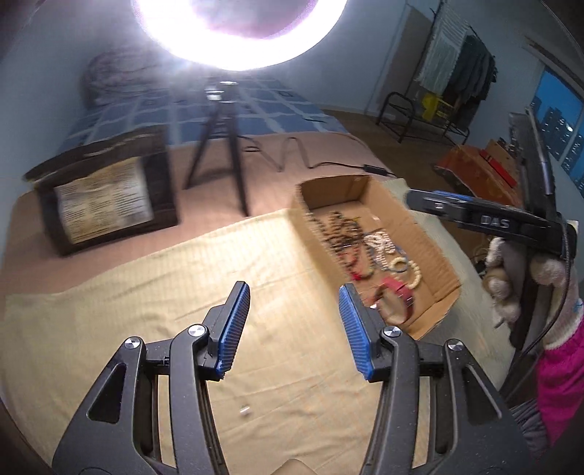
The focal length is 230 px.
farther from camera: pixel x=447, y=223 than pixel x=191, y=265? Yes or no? Yes
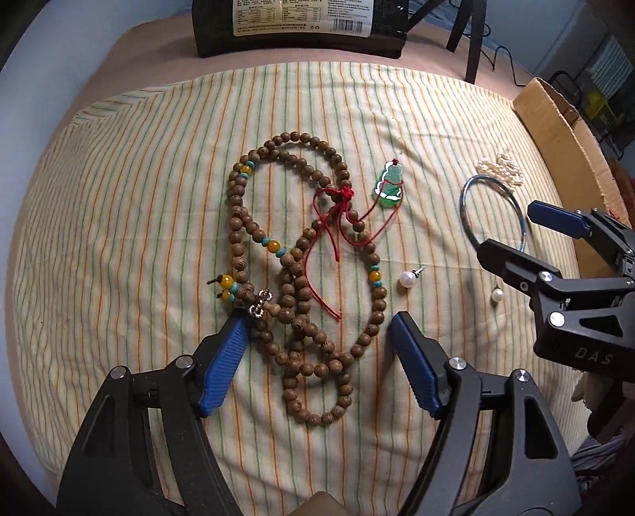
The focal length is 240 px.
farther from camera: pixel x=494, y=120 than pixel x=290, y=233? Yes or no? Yes
